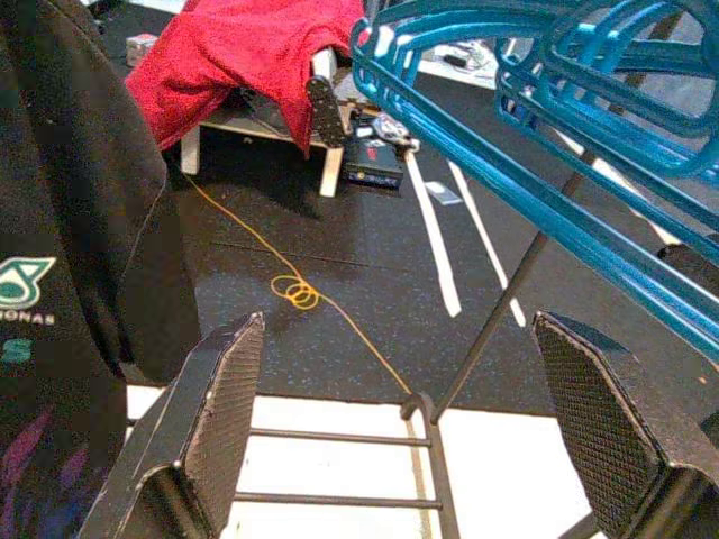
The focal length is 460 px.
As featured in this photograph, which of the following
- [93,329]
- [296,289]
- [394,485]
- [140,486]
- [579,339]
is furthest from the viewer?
[296,289]

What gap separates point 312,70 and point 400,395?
0.811m

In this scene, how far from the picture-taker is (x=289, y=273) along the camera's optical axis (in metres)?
1.237

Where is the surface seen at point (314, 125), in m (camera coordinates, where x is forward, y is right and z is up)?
(1.167, -0.121, 0.357)

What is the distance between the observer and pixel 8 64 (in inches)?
9.11

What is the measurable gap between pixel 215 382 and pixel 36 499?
45.1cm

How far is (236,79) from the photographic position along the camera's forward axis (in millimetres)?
1117

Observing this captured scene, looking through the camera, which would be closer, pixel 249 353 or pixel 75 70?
pixel 249 353

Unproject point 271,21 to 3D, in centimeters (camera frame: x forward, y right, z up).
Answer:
(121.4, -24.1, 65.0)

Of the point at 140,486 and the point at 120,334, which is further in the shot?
the point at 120,334

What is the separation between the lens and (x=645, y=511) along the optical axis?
0.072 meters

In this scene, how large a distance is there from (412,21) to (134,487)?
24.6 centimetres

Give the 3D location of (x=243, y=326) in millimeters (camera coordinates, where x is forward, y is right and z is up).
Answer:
(100, -26, -14)

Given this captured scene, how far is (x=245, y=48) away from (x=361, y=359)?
32.51 inches

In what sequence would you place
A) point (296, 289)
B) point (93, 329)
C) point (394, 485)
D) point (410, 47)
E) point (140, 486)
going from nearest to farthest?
point (140, 486), point (410, 47), point (93, 329), point (394, 485), point (296, 289)

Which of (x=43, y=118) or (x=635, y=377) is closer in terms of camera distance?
(x=635, y=377)

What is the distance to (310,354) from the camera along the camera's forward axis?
1.053 meters

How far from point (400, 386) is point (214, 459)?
1001mm

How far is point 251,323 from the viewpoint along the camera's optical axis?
104 millimetres

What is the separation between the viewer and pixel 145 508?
6.4 centimetres

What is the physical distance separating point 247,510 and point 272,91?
0.930 meters

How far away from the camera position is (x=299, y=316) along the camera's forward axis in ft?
3.718

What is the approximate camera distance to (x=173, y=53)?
1.109 metres
